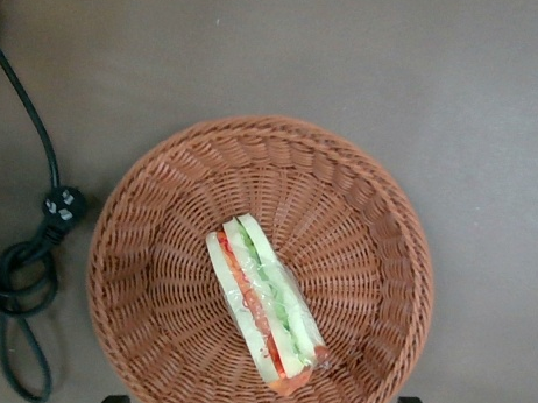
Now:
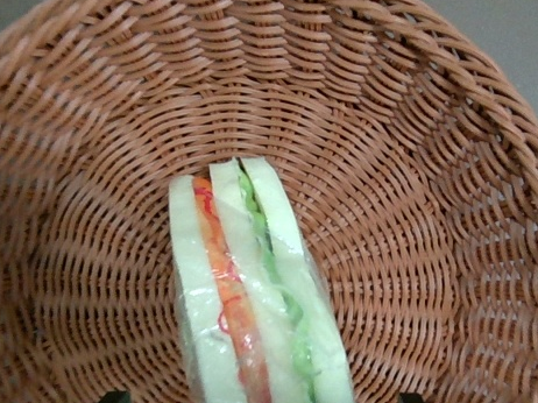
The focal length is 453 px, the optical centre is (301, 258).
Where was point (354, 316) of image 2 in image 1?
[321, 280]
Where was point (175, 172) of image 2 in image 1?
[207, 229]
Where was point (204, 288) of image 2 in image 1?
[233, 290]
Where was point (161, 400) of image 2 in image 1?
[232, 346]
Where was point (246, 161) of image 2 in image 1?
[240, 217]
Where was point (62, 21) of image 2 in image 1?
[137, 180]
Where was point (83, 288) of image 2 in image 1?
[177, 298]
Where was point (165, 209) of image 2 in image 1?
[207, 248]
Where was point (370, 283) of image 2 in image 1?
[325, 261]
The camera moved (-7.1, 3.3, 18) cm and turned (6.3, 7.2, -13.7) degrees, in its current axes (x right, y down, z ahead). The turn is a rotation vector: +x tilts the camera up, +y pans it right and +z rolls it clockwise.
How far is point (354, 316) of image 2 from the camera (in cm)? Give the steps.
In image 1: (321, 280)
Lens distortion: small
Without the rotation = (321, 280) rotated by (-6.3, -7.2, 13.7) degrees = (252, 327)
Shift in x = 252 − 354 = -102 px
Pixels from centre = 252 − 301 = -49 px
Depth = (focal length × move right − pixels from centre × move ahead) ÷ shift = (453 × (-7.1) − (-49) × 18) ÷ (-102) = (-3216.3 − (-882)) ÷ (-102) = -2334.3 ÷ (-102) = 22.9 cm
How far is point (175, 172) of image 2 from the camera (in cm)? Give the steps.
In image 1: (207, 229)
Lens distortion: small
Without the rotation = (207, 229) rotated by (-6.3, -7.2, 13.7) degrees = (151, 249)
Shift in y = 249 − 172 = 77 px
Pixels from centre = 249 − 258 = -9 px
Depth = (focal length × move down − pixels from centre × move ahead) ÷ shift = (453 × 3.3 − (-9) × 18) ÷ 77 = (1494.9 − (-162)) ÷ 77 = 1656.9 ÷ 77 = 21.5 cm
